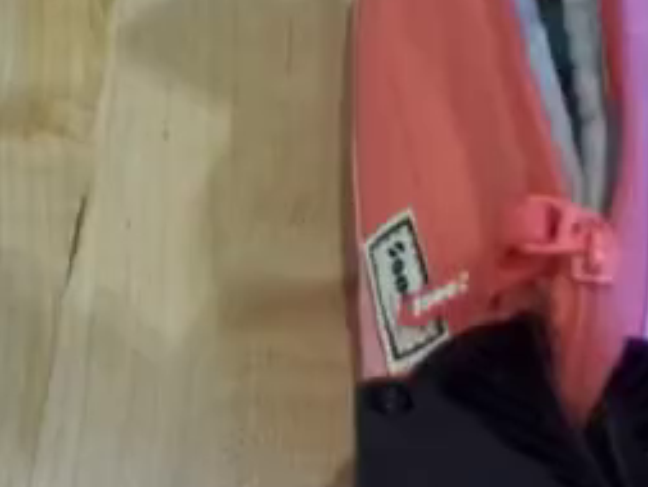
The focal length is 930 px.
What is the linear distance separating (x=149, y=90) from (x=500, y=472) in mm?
208

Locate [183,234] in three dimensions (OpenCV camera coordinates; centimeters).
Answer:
(-4.3, -0.3, 28.6)

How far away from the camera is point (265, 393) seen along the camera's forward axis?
26.3 centimetres

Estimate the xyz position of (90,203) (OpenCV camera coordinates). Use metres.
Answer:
(-0.072, -0.012, 0.289)

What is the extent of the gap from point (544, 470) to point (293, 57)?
8.27 inches

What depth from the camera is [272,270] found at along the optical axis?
0.925ft

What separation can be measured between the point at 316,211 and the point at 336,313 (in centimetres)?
3.6

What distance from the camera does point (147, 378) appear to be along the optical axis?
0.262 m

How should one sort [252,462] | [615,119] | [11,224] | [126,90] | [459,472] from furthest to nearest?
[126,90]
[11,224]
[252,462]
[615,119]
[459,472]

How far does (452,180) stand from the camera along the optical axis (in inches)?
7.98

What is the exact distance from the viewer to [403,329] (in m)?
0.209

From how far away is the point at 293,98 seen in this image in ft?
1.034

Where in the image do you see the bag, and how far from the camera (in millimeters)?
(452, 119), 204 millimeters

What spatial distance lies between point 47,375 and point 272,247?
7.6cm

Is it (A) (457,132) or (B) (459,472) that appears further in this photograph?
(A) (457,132)

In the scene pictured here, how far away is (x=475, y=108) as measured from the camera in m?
0.200

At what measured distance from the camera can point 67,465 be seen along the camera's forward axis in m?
0.248
